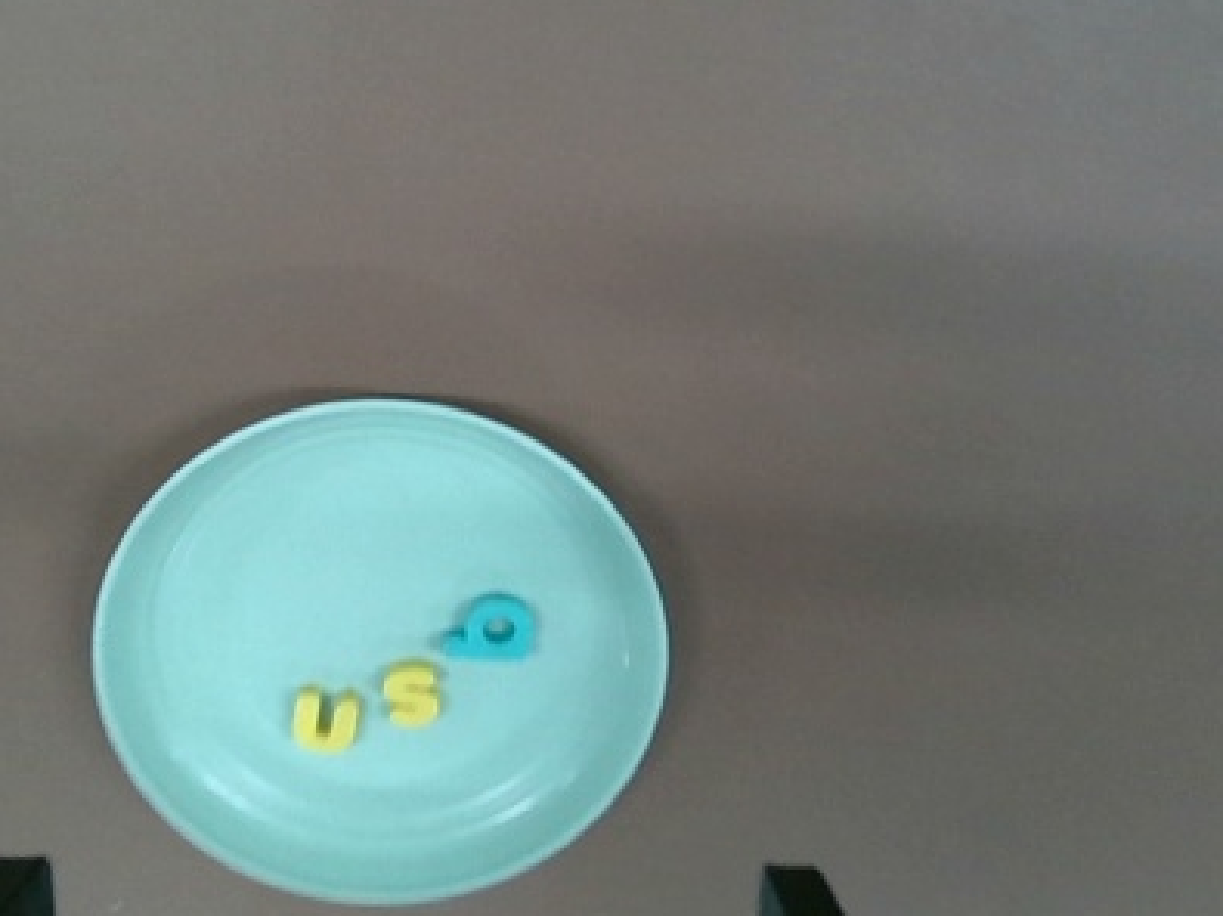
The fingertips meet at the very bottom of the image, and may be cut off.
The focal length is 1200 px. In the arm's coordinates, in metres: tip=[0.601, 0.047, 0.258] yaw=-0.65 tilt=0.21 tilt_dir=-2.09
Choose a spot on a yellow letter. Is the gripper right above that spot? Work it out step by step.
Yellow letter: pixel (410, 685)
Going straight down, the gripper lands at: (435, 412)
Error right in the picture ≈ -0.011 m
Error up in the picture ≈ -0.108 m
Picture right, in the arm's axes = (cos(yaw), sin(yaw)) = (cos(-0.65), sin(-0.65)) = (0.796, -0.605)
Picture up, in the arm's axes = (-sin(yaw), cos(yaw)) = (0.605, 0.796)
Move = error right · picture right + error up · picture up = -0.011 · (0.796, -0.605) + (-0.108) · (0.605, 0.796) = (-0.074, -0.079) m
Target = tip + move = (0.601, 0.047) + (-0.074, -0.079) = (0.527, -0.032) m
Distance to move = √((-0.074)² + (-0.079)²) = 0.108 m
Lined up (within 0.02 m)? 0.108 ≥ 0.02, so no
